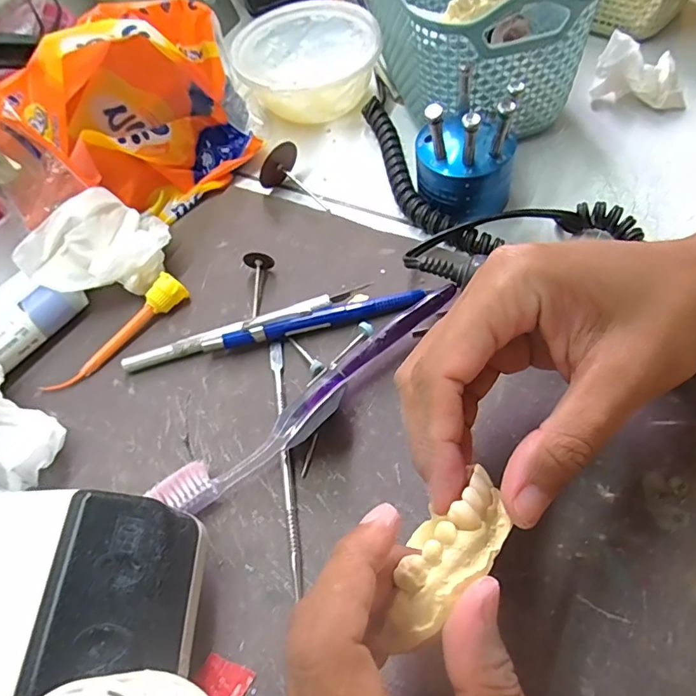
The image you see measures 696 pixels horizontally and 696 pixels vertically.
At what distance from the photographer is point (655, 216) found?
300 millimetres

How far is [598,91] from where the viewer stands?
36.4cm

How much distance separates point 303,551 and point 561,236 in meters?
0.233

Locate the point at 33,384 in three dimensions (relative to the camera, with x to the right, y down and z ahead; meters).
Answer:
(-0.168, 0.022, 0.292)

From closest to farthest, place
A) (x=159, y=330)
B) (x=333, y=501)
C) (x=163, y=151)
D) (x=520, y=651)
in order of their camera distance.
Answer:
1. (x=520, y=651)
2. (x=333, y=501)
3. (x=159, y=330)
4. (x=163, y=151)

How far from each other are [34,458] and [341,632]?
0.195 metres

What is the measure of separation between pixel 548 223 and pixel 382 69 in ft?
0.622

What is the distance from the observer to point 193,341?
0.281m

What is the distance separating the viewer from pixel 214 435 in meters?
0.257

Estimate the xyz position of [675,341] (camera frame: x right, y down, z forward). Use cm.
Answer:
(10.4, -0.2, 14.9)

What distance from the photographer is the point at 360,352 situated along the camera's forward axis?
250 millimetres

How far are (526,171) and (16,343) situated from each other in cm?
32.0

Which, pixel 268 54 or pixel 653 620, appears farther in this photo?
pixel 268 54

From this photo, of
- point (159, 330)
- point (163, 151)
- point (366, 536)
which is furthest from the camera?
point (163, 151)

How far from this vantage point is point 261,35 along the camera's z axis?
39.7cm

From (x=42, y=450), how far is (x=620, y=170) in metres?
0.367

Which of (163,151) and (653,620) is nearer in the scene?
(653,620)

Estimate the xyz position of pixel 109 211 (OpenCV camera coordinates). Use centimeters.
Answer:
(-13.6, -7.6, 32.1)

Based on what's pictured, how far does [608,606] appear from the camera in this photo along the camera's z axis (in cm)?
18.1

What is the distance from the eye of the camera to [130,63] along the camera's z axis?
1.098 ft

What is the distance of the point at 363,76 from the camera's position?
365 millimetres

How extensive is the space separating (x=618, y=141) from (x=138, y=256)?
0.316 m
